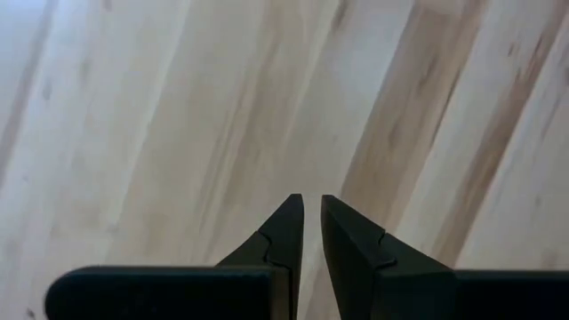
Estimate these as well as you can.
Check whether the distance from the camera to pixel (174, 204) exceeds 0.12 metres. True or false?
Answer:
true
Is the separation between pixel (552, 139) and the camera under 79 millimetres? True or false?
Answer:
false
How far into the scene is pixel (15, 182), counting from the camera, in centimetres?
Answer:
21.0 centimetres
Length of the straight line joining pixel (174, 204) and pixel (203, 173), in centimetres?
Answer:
3.0 centimetres
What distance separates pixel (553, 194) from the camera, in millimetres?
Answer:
184 millimetres
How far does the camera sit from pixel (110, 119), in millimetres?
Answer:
202 millimetres
